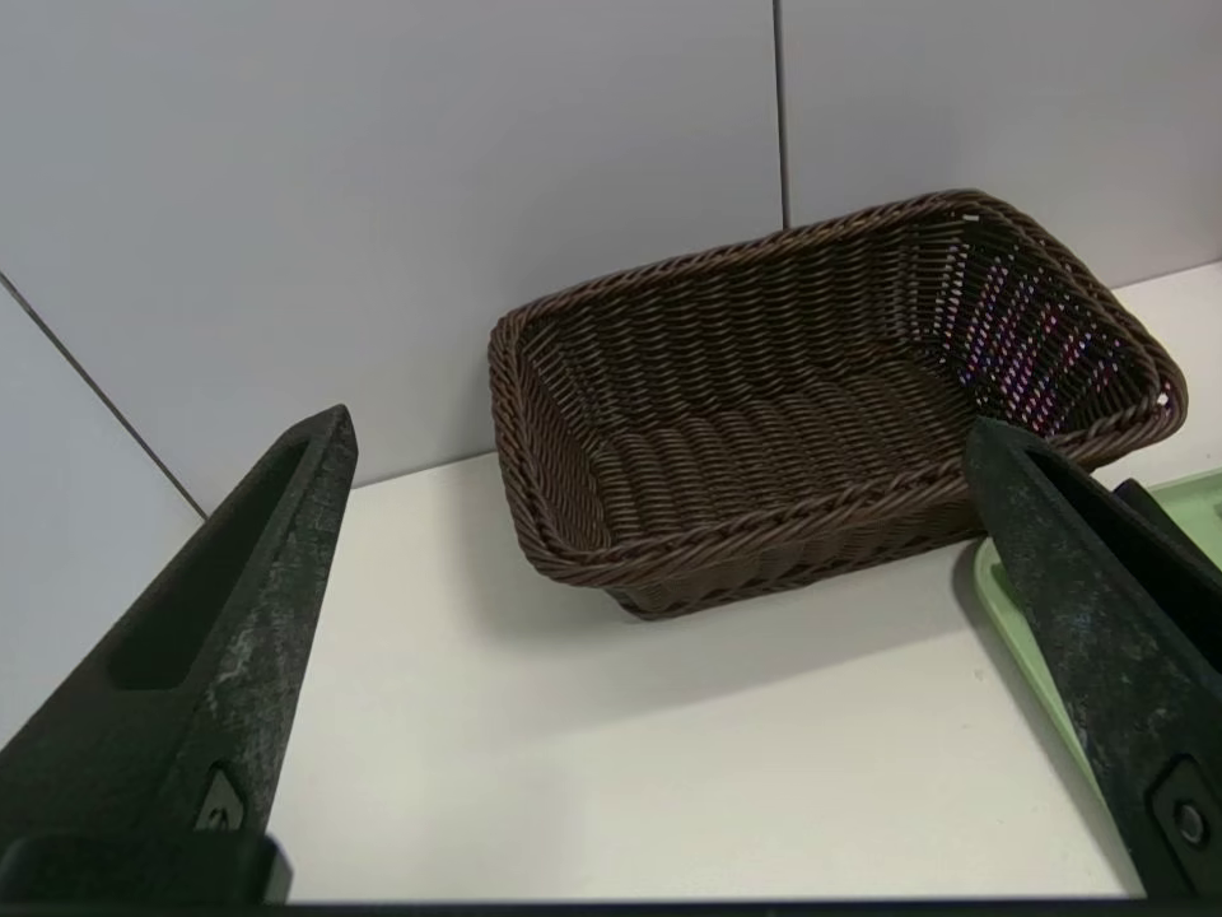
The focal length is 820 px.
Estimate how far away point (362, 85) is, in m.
0.378
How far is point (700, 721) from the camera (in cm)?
39.1
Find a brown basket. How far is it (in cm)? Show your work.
Pixel: (777, 522)
Edge pixels: (503, 483), (1135, 317)
Size in the image = √((1135 - 503)² + (483 - 317)²) = 653 px
Physical size ≈ 29.8 cm
Distance from the camera = focal length × physical size / size in the image = 820 × 29.8 / 653 = 37.4 cm
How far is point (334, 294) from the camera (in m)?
0.451
